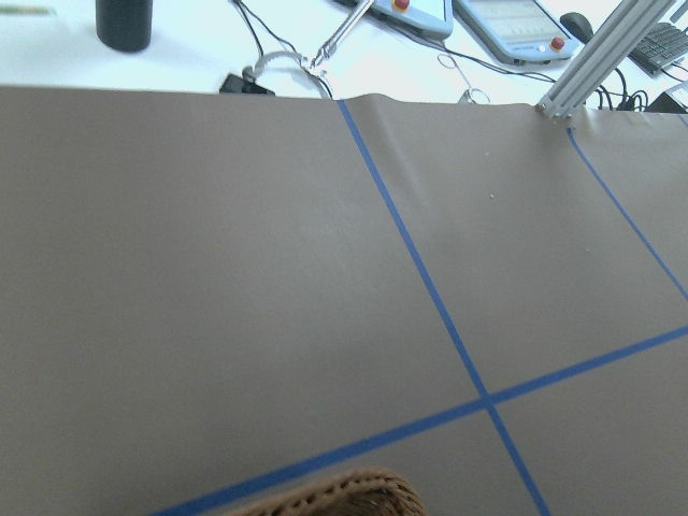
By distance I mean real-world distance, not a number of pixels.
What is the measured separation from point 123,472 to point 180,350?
0.09 meters

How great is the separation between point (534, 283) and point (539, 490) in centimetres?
22.9

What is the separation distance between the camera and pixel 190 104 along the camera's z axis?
0.51 meters

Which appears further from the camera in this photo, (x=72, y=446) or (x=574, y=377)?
(x=574, y=377)

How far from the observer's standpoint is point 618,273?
2.131 ft

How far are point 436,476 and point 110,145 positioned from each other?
40.3cm

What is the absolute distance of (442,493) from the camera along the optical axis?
40.4cm

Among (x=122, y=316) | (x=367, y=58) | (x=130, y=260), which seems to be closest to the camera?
(x=122, y=316)

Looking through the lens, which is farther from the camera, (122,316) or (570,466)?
(570,466)

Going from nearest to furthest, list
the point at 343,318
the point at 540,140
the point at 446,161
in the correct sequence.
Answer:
the point at 343,318 < the point at 446,161 < the point at 540,140

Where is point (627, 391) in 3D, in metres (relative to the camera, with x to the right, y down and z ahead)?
(0.310, 0.144, 0.546)

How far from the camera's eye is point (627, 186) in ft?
2.52

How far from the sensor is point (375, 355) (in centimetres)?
44.7

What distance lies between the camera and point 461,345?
49.0 cm

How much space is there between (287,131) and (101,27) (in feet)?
1.03

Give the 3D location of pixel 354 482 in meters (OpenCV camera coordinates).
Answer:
(0.007, 0.148, 0.333)

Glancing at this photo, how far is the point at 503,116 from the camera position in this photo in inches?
28.77

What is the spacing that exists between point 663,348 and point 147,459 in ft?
1.93

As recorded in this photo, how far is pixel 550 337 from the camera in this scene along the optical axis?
543 millimetres

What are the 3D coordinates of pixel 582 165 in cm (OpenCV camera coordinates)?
(35.8, -14.3, 75.0)

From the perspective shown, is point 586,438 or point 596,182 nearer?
point 586,438

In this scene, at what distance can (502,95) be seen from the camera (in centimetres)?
96.4

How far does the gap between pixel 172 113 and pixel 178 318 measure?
0.22 metres
